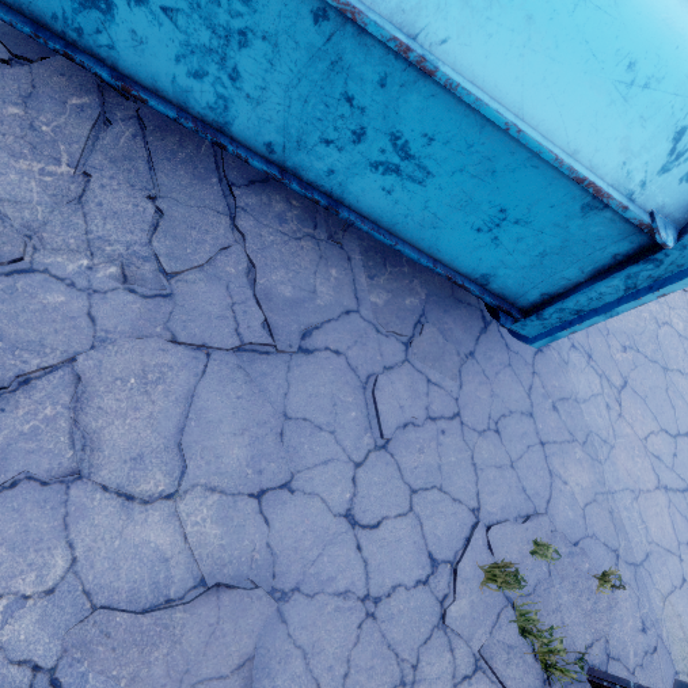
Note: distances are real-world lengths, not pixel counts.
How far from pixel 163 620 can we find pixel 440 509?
90.1 inches

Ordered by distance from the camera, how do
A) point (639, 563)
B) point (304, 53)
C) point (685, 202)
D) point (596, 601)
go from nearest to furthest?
point (304, 53) < point (685, 202) < point (596, 601) < point (639, 563)

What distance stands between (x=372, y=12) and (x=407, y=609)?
390 cm

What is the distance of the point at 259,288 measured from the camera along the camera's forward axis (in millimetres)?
3736

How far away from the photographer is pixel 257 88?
3.05 m

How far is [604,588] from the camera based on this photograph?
394 centimetres

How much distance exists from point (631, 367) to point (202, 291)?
5.68 m

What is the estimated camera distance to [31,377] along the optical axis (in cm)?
273

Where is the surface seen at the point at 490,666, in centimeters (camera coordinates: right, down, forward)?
(113, 251, 327)

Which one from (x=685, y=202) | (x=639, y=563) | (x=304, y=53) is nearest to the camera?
(x=304, y=53)

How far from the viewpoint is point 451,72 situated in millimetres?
2603

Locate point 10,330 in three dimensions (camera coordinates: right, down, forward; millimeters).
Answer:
(-2163, -82, 2751)

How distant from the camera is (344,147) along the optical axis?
325 cm

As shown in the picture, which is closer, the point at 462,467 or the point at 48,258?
the point at 48,258

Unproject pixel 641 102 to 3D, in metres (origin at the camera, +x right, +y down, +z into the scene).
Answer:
(1.80, -1.46, 2.78)

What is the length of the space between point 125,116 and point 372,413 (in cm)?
341

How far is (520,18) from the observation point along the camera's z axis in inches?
100

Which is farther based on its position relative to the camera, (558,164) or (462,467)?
(462,467)

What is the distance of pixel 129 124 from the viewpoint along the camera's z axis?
3883mm

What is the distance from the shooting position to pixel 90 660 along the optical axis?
2265mm

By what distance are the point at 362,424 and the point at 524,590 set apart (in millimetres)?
2048

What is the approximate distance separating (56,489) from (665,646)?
18.3 feet

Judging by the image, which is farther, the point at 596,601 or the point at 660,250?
the point at 596,601
